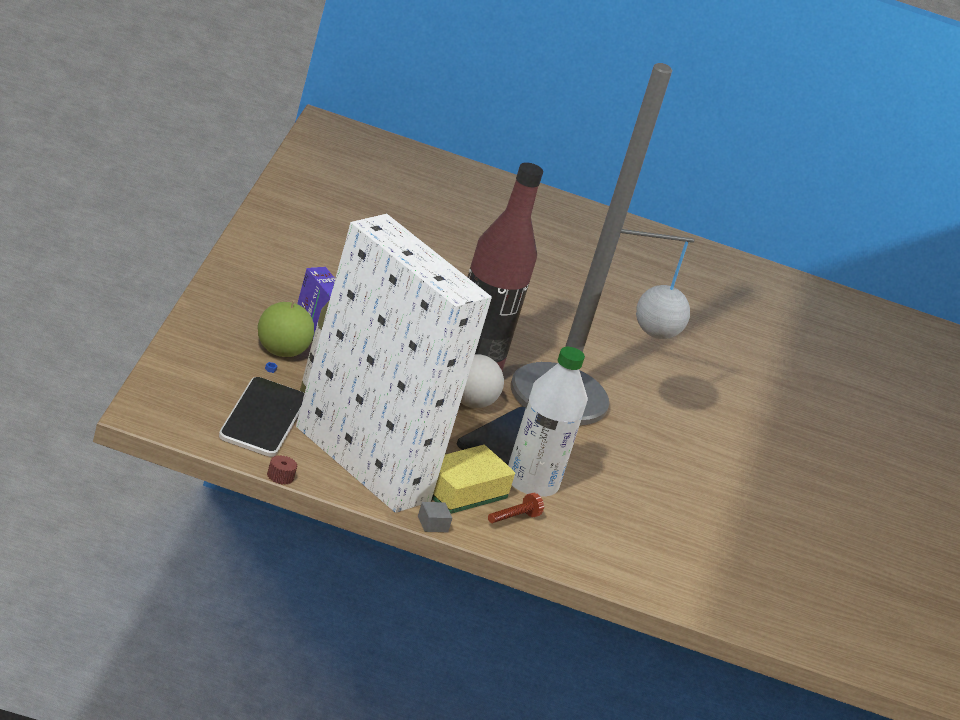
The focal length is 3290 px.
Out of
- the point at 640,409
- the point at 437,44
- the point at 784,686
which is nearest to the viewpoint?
the point at 640,409

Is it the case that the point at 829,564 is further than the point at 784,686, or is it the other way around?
the point at 784,686

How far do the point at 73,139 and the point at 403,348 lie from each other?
7.015ft

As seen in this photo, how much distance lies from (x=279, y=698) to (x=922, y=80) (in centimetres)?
123.5

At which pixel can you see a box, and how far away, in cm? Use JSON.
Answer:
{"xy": [392, 361], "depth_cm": 380.4}

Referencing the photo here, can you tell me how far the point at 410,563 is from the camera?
4.970 meters

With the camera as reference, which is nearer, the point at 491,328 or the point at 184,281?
the point at 491,328

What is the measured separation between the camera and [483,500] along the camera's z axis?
12.828ft

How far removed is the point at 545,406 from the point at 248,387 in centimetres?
36.9

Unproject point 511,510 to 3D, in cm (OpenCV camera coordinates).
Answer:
(3.7, 17.8, 388.8)

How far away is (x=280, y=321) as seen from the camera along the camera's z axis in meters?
4.042

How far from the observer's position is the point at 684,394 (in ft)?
13.939

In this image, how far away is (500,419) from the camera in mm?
4070

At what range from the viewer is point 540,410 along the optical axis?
3906mm

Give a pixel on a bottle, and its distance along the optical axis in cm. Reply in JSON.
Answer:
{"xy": [549, 426], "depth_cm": 390.9}

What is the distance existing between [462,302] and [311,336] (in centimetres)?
39.6

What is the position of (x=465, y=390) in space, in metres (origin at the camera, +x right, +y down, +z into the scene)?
(-0.018, 0.038, 4.055)

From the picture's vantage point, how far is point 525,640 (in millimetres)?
4878

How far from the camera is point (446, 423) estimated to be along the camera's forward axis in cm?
382.5
